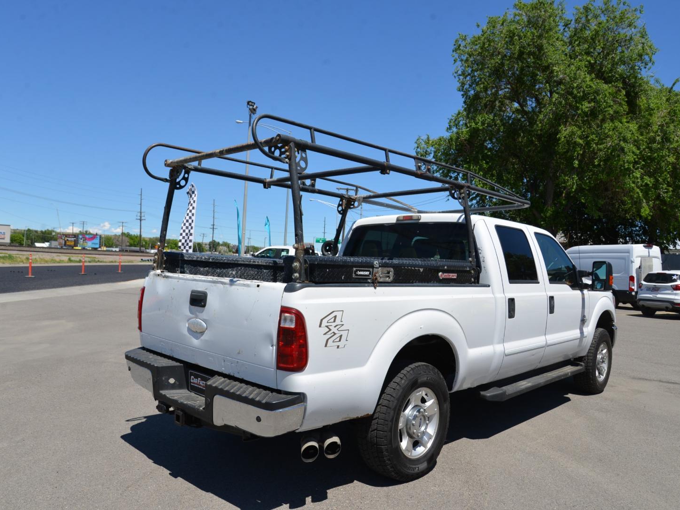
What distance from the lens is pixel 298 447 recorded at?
14.3ft

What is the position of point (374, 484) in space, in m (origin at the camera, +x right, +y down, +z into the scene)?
(0.24, 1.61, 3.62)

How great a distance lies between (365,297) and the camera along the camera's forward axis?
3310 mm

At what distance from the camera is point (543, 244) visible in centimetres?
542

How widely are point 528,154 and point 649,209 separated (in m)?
5.98

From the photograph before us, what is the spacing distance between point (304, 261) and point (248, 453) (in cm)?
198

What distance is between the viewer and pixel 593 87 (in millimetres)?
22238

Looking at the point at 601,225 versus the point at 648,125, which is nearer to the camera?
the point at 648,125

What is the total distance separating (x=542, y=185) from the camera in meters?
26.3

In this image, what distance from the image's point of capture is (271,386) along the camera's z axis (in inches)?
122

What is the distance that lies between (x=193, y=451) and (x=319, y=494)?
128cm

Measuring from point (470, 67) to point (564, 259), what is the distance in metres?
22.3

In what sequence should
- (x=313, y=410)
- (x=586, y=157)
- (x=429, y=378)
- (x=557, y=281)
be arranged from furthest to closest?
(x=586, y=157), (x=557, y=281), (x=429, y=378), (x=313, y=410)

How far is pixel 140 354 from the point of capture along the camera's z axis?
4067 millimetres

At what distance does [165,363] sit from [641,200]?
2477 centimetres

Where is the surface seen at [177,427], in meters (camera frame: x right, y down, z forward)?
(-1.49, 1.58, 4.75)

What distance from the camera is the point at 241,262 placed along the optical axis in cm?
345

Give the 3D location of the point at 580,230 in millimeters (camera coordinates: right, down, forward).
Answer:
(16401, -1659, 35099)

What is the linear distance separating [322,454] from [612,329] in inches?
171

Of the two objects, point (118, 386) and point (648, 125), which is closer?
point (118, 386)

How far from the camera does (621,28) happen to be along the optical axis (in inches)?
943

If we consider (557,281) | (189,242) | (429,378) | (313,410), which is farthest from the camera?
(189,242)
